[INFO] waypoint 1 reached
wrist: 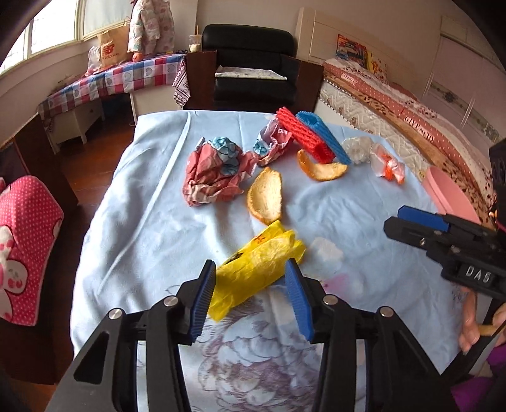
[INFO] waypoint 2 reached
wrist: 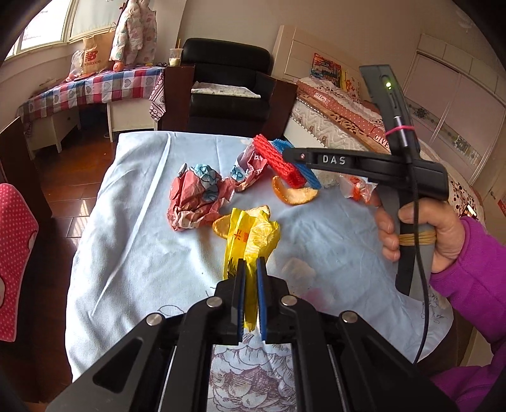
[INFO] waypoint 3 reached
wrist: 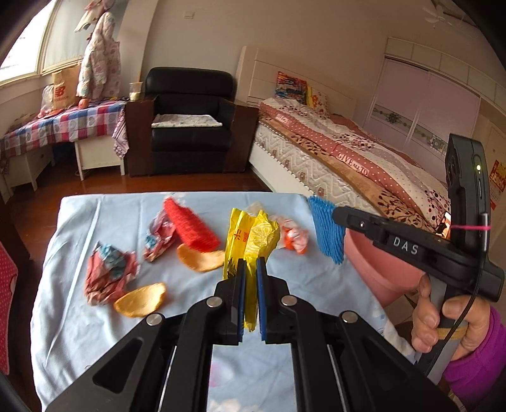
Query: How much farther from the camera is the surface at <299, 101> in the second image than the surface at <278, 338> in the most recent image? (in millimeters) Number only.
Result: 1155
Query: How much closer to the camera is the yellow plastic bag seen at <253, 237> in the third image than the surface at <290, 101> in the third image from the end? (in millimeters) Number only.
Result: 1048
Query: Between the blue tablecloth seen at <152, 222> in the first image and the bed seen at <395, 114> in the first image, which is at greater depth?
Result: bed
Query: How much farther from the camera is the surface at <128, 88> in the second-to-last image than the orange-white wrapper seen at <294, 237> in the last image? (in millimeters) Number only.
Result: 541
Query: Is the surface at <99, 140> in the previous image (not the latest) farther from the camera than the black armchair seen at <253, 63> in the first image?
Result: No
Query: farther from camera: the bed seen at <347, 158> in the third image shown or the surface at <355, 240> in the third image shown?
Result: bed seen at <347, 158> in the third image shown
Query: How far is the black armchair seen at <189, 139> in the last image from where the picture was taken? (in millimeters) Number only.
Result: 1162
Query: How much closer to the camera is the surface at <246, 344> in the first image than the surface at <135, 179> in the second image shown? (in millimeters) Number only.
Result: 109
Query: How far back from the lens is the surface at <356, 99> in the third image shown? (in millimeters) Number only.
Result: 2211
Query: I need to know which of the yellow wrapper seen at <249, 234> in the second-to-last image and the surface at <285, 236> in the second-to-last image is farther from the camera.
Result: surface at <285, 236> in the second-to-last image
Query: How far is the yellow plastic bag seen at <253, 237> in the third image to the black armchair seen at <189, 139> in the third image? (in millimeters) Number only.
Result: 1214
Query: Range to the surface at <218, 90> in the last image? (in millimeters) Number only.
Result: 1486
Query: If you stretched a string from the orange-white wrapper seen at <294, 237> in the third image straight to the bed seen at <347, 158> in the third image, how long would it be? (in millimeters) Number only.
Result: 672
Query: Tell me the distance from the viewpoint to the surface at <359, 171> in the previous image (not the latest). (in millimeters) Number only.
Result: 128
